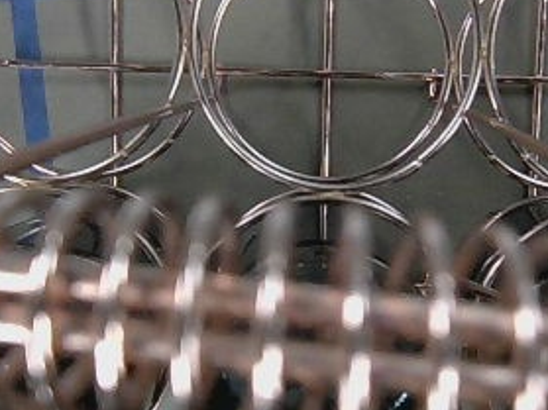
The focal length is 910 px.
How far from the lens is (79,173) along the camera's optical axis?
15.18 inches

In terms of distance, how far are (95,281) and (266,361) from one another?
0.03m

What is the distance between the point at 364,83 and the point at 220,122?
65mm

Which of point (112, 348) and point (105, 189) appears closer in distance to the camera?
point (112, 348)

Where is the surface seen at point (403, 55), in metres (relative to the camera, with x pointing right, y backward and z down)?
(0.054, -0.384, -0.063)

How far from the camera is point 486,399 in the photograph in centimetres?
13.7

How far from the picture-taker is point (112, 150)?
15.29 inches

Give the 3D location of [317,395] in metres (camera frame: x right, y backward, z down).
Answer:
(0.008, -0.158, 0.033)

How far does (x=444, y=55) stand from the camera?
0.38 metres

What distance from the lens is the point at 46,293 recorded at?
0.442 feet

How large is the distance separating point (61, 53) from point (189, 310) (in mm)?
279

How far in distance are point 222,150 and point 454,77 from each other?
0.332ft

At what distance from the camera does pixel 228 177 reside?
38.9cm

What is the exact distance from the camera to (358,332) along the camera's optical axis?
0.434ft

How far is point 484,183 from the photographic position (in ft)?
1.26

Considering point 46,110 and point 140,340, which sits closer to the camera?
point 140,340

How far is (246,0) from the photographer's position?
0.39 metres

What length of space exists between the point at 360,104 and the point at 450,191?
0.05 metres

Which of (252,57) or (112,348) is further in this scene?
(252,57)

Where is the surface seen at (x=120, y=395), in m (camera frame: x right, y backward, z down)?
(-0.023, -0.138, 0.029)

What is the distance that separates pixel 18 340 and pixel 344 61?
272 mm
